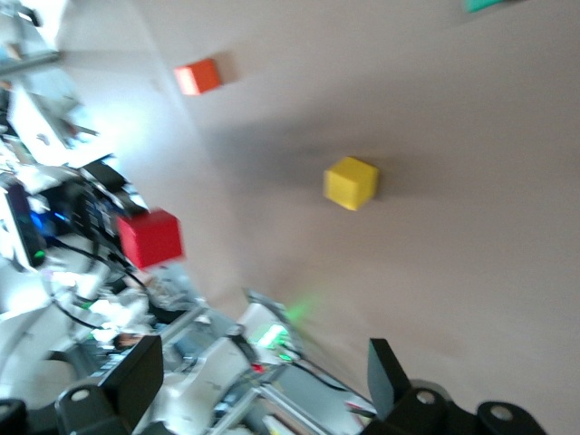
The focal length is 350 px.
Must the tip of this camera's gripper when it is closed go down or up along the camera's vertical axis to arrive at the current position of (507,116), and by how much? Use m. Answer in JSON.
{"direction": "up", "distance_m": 0.157}

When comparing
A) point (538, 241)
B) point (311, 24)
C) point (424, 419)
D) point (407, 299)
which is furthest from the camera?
point (407, 299)

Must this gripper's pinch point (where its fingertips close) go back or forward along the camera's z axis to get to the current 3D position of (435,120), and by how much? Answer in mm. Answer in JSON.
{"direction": "forward", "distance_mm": 219}

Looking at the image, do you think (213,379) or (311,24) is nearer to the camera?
(311,24)

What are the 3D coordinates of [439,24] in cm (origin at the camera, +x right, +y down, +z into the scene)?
(14.1, -18.5, 33.1)

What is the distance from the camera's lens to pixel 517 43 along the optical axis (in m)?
0.297

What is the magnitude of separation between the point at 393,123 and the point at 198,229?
0.827m

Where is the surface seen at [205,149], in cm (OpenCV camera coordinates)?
(-20.0, -16.0, 80.5)

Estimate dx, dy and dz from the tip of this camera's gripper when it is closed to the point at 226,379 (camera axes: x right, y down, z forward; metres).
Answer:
(-0.170, 0.378, 0.789)

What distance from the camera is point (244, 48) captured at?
540 millimetres

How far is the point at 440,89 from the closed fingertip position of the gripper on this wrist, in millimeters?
322

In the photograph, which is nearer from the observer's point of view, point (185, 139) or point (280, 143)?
point (280, 143)

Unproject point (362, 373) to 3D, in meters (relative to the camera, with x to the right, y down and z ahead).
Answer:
(0.167, 0.366, 0.824)

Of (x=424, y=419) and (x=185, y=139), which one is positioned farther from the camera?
(x=185, y=139)

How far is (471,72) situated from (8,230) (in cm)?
53.1

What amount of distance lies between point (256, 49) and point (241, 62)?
4.7 cm

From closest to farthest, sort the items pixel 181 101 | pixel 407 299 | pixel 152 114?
pixel 407 299
pixel 181 101
pixel 152 114

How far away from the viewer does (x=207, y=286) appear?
1.396 meters

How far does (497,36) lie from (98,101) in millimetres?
1230

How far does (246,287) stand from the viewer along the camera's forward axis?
1.078 metres

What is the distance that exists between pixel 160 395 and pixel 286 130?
0.770 meters

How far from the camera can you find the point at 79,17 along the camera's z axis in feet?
3.055

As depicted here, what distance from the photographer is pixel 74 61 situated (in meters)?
1.139

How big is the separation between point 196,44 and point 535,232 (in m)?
0.597

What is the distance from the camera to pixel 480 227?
41.0cm

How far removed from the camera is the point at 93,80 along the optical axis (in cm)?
110.4

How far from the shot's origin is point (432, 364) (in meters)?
0.612
